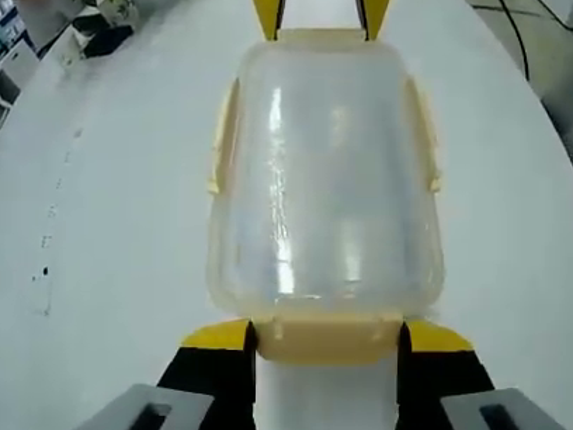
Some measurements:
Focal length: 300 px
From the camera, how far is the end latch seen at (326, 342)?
From where the picture was taken, the end latch seen at (326, 342) is about 11.0 cm away.
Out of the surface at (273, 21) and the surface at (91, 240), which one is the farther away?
Ranking the surface at (273, 21) and the surface at (91, 240) by depth, the farther comes out as the surface at (91, 240).
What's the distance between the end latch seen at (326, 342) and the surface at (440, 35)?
A straight line from the end latch seen at (326, 342) to the surface at (440, 35) would be 35.3 cm long.
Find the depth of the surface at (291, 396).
The camera sees the surface at (291, 396) at a depth of 17.9 cm.
